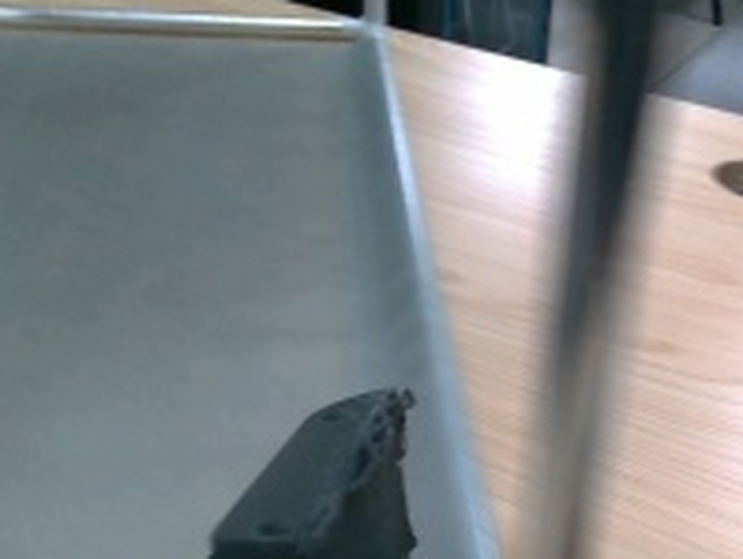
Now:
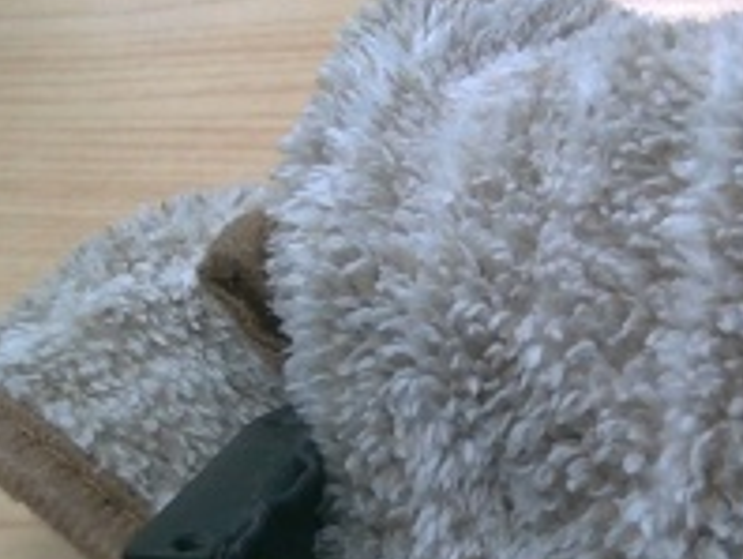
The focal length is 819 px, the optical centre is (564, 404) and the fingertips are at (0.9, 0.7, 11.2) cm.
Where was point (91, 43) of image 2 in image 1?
[682, 407]
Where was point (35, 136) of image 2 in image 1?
[653, 456]
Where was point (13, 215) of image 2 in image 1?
[641, 500]
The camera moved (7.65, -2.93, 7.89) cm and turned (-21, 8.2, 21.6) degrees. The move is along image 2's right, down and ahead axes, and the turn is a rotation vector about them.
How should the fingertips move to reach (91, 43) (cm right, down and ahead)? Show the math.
Same point in image 1: (682, 407)
Lens distortion: small
Corrected for the turn = (682, 407) rotated by (21, -8.2, -21.6) degrees = (503, 76)
Parallax in x = 503 - 91 = 412 px
Pixels from centre = 503 - 564 = -61 px
Depth = (focal length * move right - pixels from centre * move ahead) / parallax = (819 * 7.65 - (-61) * 7.89) / 412 = (6265.35 - (-481.29)) / 412 = 6746.64 / 412 = 16.4 cm
Right of the camera = (x - centre x) * depth / focal length = (91 - 564) * 16.4 / 819 = -9.5 cm
Down from the camera = (y - centre y) * depth / focal length = (43 - 404) * 16.4 / 819 = -7.2 cm
From the fingertips = (right, down, depth) - fingertips = (-9.5, -7.2, 16.4) - (0.9, 0.7, 11.2) = (-10.4, -7.9, 5.2) cm
Is that point where the fingertips would close? no
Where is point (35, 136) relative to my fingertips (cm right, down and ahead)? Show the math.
Same point in image 1: (653, 456)
Lens distortion: small
Corrected for the turn = (653, 456) rotated by (21, -8.2, -21.6) degrees = (493, 139)
Parallax in x = 493 - 35 = 458 px
Pixels from centre = 493 - 564 = -71 px
Depth = (focal length * move right - pixels from centre * move ahead) / parallax = (819 * 7.65 - (-71) * 7.89) / 458 = (6265.35 - (-560.19)) / 458 = 6825.54 / 458 = 14.9 cm
Right of the camera = (x - centre x) * depth / focal length = (35 - 564) * 14.9 / 819 = -9.6 cm
Down from the camera = (y - centre y) * depth / focal length = (136 - 404) * 14.9 / 819 = -4.9 cm
From the fingertips = (right, down, depth) - fingertips = (-9.6, -4.9, 14.9) - (0.9, 0.7, 11.2) = (-10.5, -5.6, 3.7) cm
Is that point where the fingertips would close? no
